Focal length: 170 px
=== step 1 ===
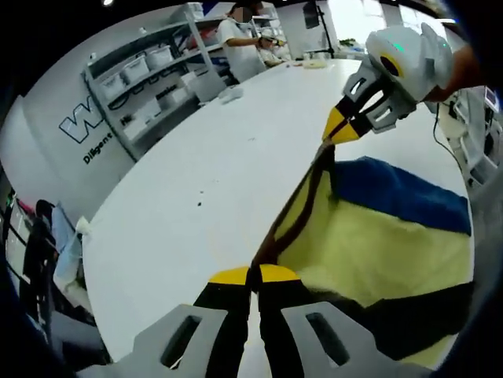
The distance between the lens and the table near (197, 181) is 39.2cm.
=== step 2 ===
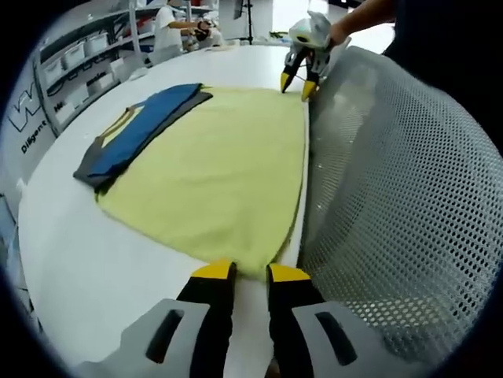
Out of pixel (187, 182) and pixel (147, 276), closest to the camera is pixel (147, 276).
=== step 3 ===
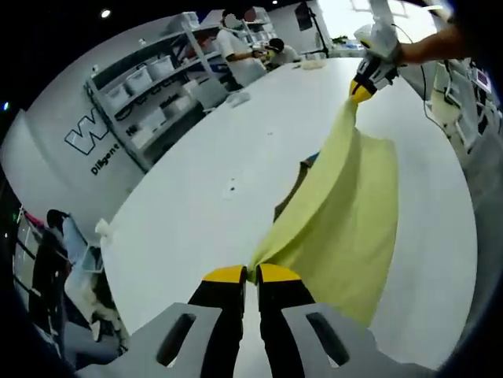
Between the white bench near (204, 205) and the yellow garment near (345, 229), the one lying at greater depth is the white bench.
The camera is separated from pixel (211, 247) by 30.1cm.
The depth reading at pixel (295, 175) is 34.6cm.
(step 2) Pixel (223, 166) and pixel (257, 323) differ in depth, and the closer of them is pixel (257, 323).
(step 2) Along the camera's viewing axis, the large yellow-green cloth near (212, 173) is 18.2cm out.
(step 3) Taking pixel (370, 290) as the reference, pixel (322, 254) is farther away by 6.3cm.
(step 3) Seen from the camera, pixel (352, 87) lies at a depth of 25.2cm.
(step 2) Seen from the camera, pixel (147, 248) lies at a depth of 12.7cm.
